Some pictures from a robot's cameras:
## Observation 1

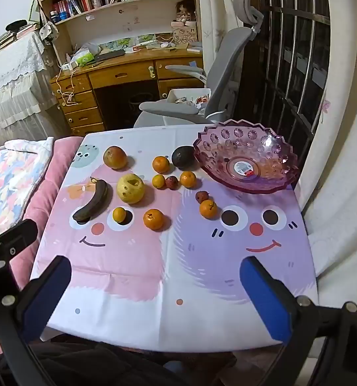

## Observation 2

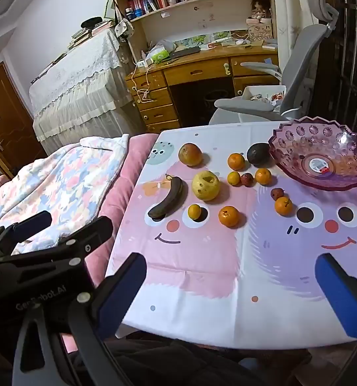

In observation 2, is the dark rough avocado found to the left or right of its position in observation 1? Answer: right
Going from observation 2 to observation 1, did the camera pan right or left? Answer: right
